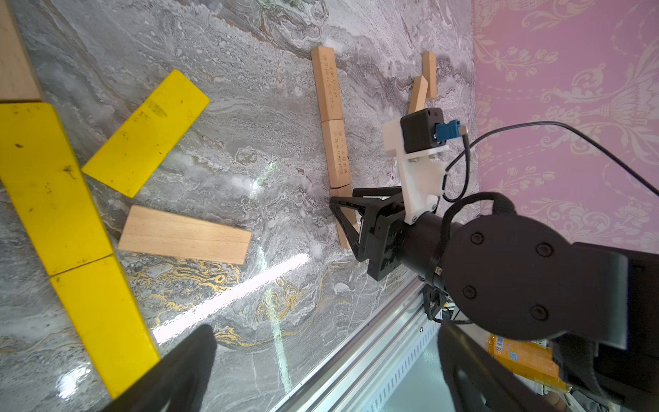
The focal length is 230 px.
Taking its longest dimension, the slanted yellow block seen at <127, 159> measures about 89 mm.
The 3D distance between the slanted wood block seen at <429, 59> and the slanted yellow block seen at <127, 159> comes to 465 mm.
